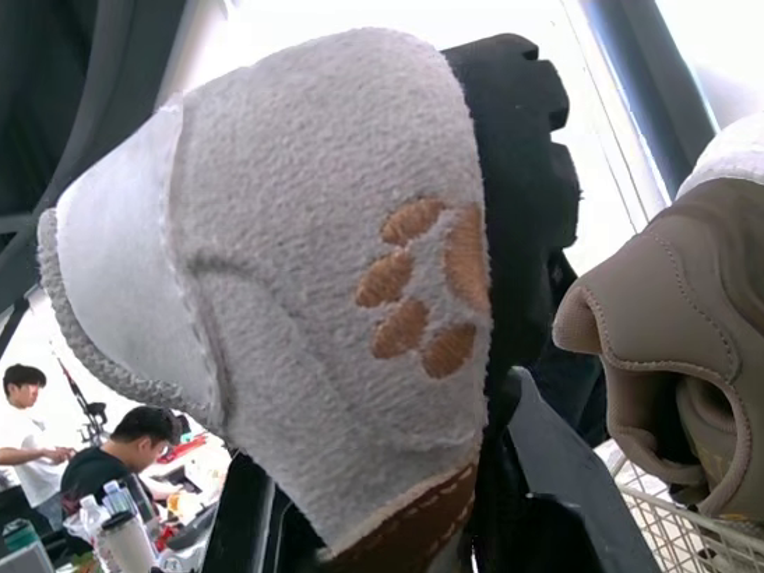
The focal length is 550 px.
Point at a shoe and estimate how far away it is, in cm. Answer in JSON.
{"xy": [321, 280], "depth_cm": 5.7}
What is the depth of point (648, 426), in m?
0.22
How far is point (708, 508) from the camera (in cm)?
19.1
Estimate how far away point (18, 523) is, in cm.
132.2
